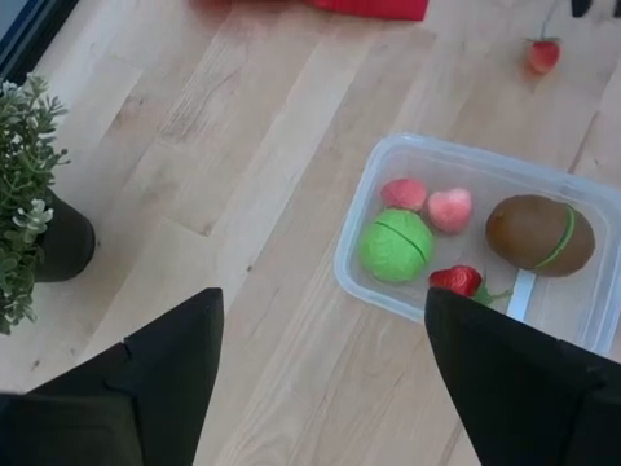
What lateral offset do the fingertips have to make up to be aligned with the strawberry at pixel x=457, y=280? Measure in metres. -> 0.106 metres right, more or less.
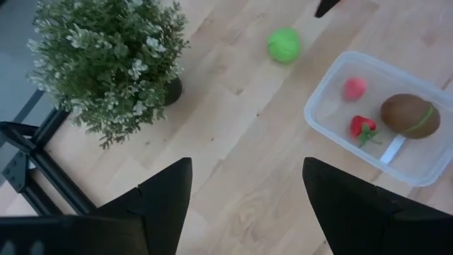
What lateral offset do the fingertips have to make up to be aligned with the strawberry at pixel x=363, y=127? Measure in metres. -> 0.174 metres right, more or less.
